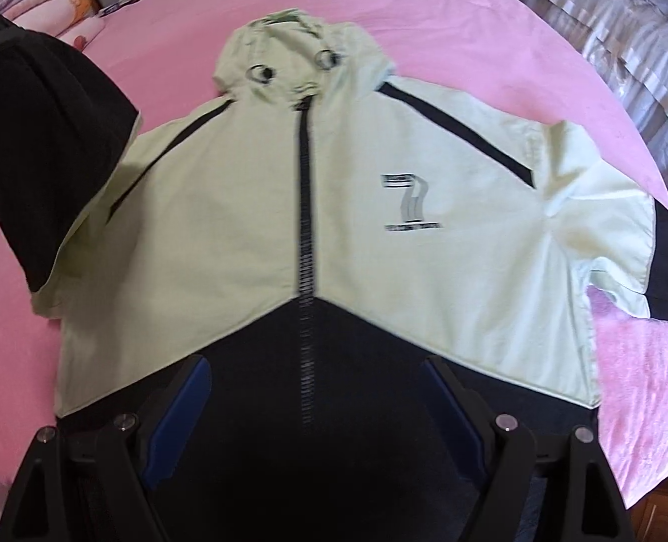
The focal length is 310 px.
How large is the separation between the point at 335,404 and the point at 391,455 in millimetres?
61

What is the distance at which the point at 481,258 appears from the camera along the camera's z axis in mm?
250

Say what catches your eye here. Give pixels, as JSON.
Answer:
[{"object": "pink bed", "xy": [464, 7]}]

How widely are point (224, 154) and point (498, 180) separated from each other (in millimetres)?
285

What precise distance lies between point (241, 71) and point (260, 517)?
1.621ft

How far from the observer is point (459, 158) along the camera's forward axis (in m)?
0.285

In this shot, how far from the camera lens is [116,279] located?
0.820 ft

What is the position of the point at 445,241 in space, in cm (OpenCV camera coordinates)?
(9.8, -2.6, 25.8)

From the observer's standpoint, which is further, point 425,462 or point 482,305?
point 482,305

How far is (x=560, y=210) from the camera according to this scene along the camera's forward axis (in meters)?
0.256

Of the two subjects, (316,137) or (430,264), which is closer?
(430,264)

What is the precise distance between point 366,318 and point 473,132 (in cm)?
24.2

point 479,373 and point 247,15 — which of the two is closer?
point 479,373

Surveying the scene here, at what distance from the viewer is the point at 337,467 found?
0.648ft

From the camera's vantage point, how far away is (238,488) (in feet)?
0.623

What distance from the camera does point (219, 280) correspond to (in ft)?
0.816

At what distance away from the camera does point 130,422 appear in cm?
6.4

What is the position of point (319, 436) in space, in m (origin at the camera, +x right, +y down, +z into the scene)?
(-0.009, 0.124, 0.207)
